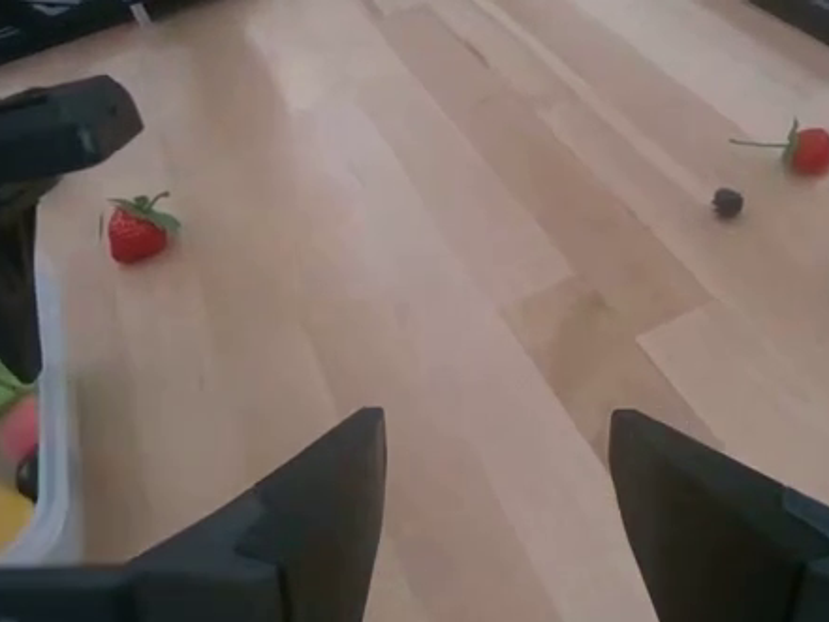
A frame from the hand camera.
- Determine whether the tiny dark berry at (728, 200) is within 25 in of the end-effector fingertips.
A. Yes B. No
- A.
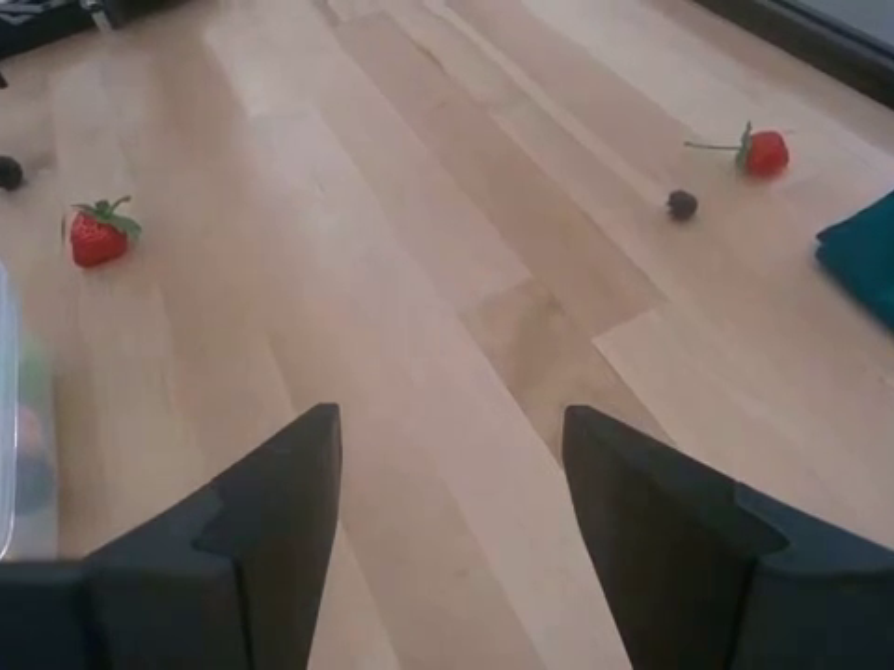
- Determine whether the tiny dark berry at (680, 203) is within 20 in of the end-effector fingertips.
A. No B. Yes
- B.
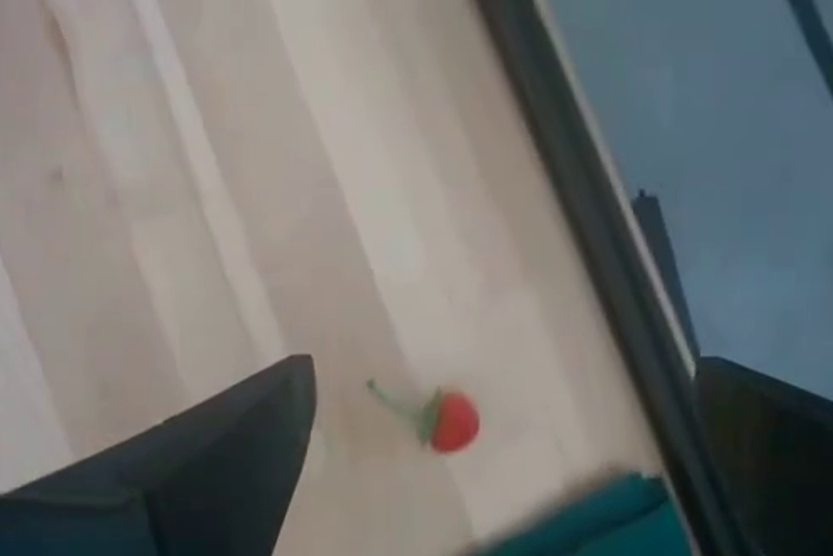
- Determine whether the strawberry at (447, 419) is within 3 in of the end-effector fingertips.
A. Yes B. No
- B.
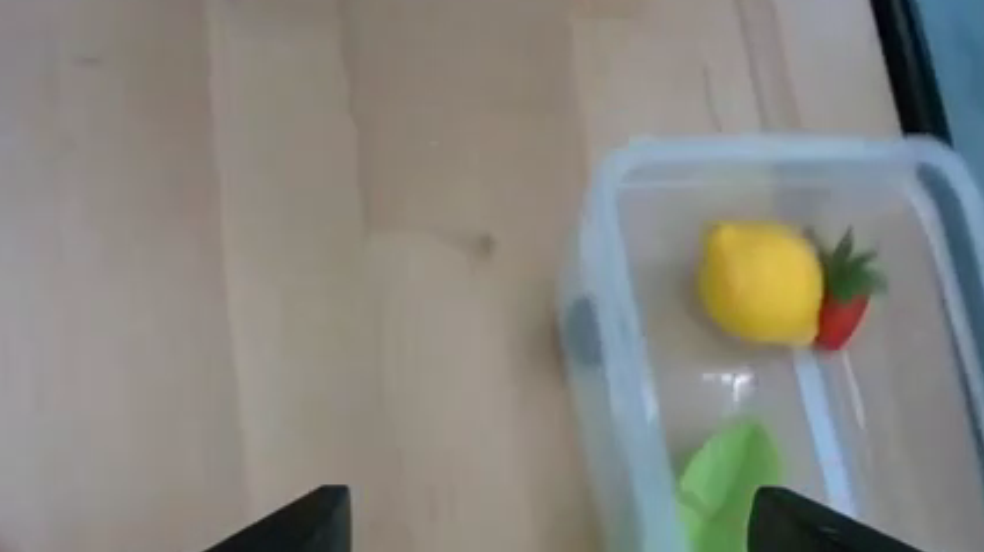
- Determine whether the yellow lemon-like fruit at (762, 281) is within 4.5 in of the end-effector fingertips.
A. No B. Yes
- A.
